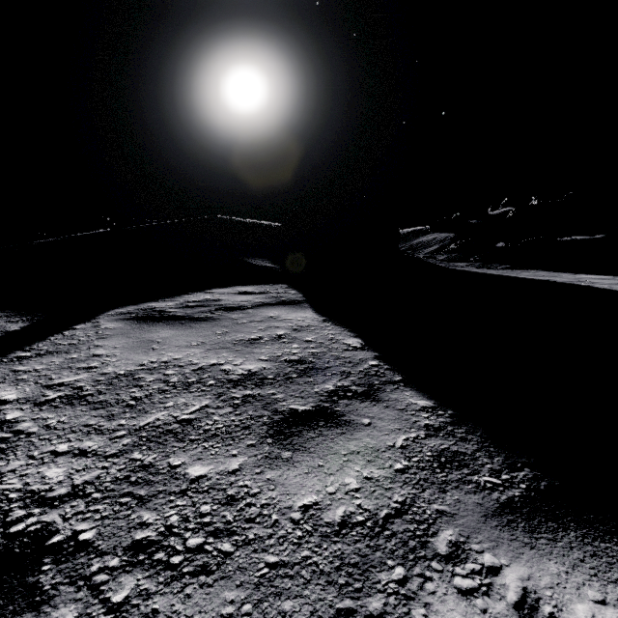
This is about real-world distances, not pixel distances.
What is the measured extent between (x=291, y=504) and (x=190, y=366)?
5.06ft

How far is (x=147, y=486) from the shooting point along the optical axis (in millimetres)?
1281

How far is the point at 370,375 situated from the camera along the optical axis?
2281 millimetres

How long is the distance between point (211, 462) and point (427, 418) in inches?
45.8

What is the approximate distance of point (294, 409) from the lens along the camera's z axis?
1.83 metres

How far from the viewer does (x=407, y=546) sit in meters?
1.03

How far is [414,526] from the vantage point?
1.09m

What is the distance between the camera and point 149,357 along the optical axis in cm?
261

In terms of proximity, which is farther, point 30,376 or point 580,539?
point 30,376

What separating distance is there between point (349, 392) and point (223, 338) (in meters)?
1.56

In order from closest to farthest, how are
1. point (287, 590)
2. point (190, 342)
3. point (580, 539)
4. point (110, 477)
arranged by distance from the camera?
point (287, 590) < point (580, 539) < point (110, 477) < point (190, 342)

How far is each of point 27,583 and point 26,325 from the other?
3620 millimetres

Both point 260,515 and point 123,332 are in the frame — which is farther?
point 123,332

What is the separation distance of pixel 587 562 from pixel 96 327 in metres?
4.16

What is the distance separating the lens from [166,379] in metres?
2.21

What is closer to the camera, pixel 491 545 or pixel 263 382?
pixel 491 545

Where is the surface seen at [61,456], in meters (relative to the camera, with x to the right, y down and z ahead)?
(-1.17, 0.69, 1.45)

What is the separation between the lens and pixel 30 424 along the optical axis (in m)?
1.70

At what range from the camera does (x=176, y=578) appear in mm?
937

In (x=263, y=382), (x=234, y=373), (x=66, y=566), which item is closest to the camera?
(x=66, y=566)

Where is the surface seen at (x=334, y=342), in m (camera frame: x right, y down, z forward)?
(0.25, 0.32, 2.97)

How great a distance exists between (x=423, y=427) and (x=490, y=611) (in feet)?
2.80

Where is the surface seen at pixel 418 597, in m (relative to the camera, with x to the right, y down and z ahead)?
(0.31, 0.82, 0.88)
